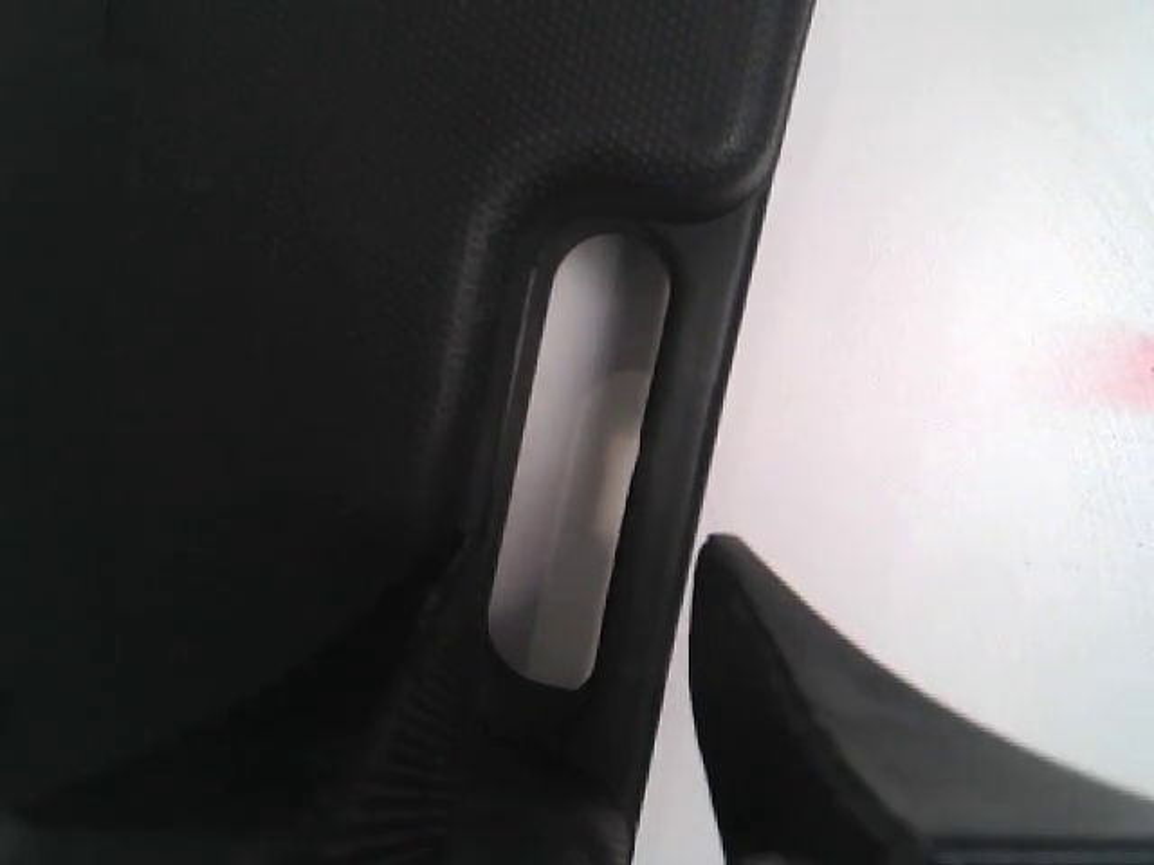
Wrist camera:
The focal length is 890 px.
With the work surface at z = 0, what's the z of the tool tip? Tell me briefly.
The drop is 8.3 cm.
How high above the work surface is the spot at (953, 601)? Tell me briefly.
It's 0.0 cm up.
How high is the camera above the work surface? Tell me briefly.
The camera is at 20.1 cm.
